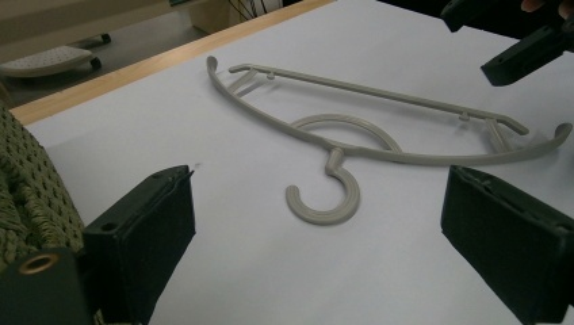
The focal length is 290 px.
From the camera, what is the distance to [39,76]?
4.738 ft

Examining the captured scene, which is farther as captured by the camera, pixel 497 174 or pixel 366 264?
pixel 497 174

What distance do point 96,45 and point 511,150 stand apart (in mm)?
2173

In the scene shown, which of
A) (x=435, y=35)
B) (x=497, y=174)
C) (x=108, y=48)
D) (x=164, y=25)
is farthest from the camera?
(x=164, y=25)

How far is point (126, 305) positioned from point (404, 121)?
32.5 cm

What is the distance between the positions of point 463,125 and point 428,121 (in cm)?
3.7

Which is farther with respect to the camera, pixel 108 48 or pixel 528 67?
pixel 108 48

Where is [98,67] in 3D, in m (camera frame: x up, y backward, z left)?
(0.524, -1.601, 1.040)

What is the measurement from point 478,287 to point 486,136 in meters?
0.175

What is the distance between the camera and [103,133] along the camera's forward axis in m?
0.329

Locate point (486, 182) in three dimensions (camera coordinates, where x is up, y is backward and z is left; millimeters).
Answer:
(-5, -79, -54)

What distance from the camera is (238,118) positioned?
13.46 inches

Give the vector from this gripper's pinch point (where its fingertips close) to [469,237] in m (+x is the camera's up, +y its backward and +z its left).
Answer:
(-0.014, 0.030, -0.043)

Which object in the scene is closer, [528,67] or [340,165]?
[528,67]

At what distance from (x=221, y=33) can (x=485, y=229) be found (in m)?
0.562

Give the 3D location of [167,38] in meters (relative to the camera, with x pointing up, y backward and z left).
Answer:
(0.776, -1.833, 0.754)

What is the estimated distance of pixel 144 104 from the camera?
364 millimetres

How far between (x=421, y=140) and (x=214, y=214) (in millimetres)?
222

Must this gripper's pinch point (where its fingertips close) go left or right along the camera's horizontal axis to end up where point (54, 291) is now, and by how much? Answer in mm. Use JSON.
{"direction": "left", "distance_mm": 51}

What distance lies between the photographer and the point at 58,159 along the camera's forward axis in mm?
303

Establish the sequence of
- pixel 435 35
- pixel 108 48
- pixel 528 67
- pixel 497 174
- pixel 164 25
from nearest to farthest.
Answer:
pixel 528 67 → pixel 497 174 → pixel 435 35 → pixel 108 48 → pixel 164 25

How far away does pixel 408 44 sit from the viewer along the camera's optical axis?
1.509ft

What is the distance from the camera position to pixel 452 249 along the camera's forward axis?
0.224 metres

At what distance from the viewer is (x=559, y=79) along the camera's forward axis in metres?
0.377

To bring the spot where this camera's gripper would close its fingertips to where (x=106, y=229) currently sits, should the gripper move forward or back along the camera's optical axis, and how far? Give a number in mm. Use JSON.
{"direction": "back", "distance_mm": 50}

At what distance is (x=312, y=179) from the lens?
27.6 centimetres

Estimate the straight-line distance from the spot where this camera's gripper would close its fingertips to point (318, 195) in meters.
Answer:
0.152
